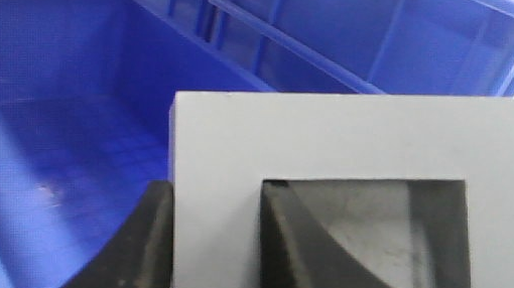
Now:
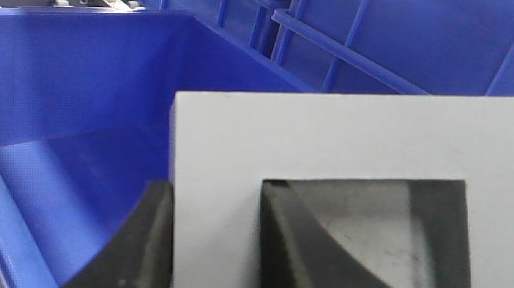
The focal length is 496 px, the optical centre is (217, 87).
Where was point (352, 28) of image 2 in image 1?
[275, 9]
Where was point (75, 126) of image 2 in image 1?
[23, 95]
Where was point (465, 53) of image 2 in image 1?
[361, 27]
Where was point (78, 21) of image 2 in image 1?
out of view
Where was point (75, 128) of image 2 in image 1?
[23, 97]
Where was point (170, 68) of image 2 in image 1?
[112, 45]
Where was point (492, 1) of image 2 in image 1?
out of view
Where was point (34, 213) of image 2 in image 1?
out of view
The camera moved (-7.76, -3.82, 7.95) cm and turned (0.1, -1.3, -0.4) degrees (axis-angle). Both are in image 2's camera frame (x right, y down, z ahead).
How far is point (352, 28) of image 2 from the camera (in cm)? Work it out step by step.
In image 1: (275, 9)
Lens distortion: small
Corrected for the turn = (275, 9) rotated by (-0.1, 1.3, 0.4) degrees = (287, 10)
Parallax in x = 287 - 352 = -65 px
Pixels from centre = 287 - 217 = 70 px
Depth = (focal length × move right - pixels from centre × move ahead) / parallax = (496 × (-7.76) - 70 × 7.95) / (-65) = (-3848.96 - 556.5) / (-65) = -4405.46 / (-65) = 67.8 cm
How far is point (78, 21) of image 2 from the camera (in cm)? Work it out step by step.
In image 1: out of view, so can't triangulate
Depth by eye ≈ 56.5 cm
